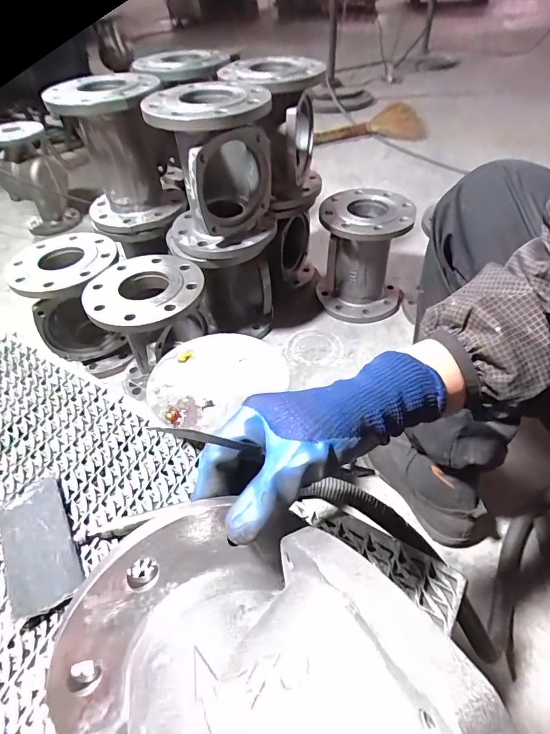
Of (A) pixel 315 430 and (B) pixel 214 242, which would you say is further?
(B) pixel 214 242

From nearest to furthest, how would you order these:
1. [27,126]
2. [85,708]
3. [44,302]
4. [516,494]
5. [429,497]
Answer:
[85,708], [429,497], [516,494], [44,302], [27,126]

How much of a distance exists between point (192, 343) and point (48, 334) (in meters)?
0.38

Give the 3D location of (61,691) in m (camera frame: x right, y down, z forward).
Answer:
(-0.118, 0.179, 0.223)

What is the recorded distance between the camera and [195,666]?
0.19 meters

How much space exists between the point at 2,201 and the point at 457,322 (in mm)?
1560

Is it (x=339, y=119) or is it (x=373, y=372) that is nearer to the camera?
(x=373, y=372)

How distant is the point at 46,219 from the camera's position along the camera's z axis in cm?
122.1

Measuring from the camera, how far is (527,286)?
0.27m

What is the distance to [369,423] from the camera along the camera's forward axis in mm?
256

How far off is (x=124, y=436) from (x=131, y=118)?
20.63 inches

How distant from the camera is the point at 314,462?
23.4cm

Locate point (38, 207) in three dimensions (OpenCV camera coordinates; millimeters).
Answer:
(-710, -478, 1213)

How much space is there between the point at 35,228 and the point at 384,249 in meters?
1.02

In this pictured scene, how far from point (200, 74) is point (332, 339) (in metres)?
0.58

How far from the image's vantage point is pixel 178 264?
714 millimetres

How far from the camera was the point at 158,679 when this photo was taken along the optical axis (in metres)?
0.20

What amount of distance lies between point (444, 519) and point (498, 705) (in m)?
0.47

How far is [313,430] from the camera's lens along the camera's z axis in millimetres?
246

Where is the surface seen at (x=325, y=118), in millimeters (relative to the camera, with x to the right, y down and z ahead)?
(241, -1180, 1920)

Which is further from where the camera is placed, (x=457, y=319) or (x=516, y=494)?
(x=516, y=494)

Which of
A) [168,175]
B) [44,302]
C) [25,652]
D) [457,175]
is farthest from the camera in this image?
[457,175]

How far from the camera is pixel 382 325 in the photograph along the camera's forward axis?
0.93 metres
